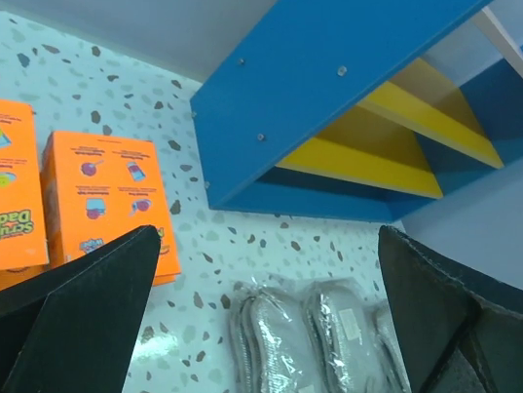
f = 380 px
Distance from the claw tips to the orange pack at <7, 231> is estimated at 248mm.
